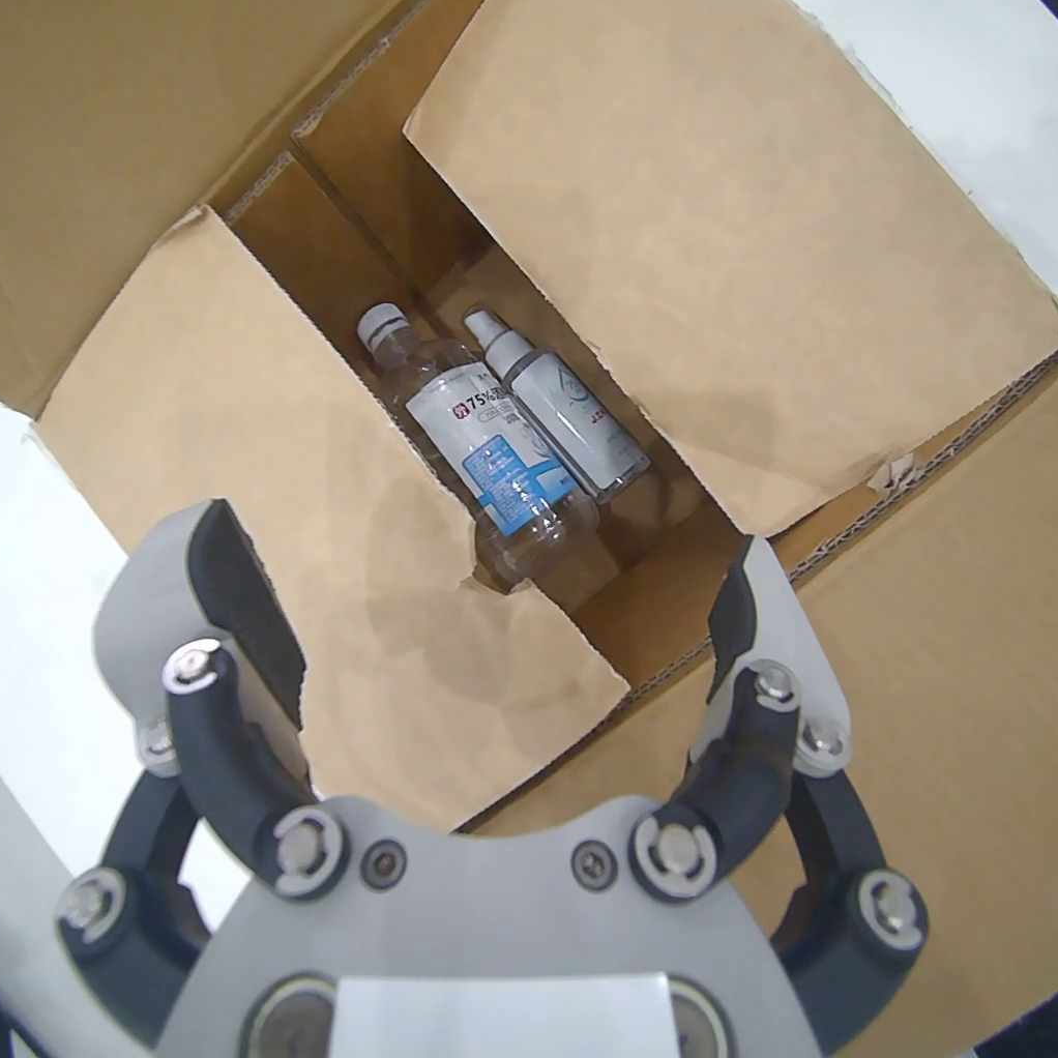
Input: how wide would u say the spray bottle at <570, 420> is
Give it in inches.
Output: The estimated width of the spray bottle at <570, 420> is 1.4 in.
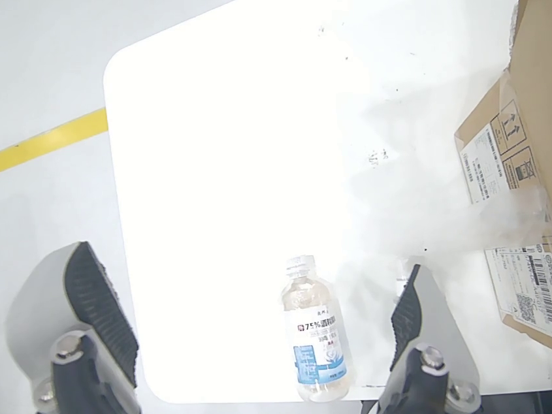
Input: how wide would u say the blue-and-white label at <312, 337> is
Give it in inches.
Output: The estimated width of the blue-and-white label at <312, 337> is 2.2 in.
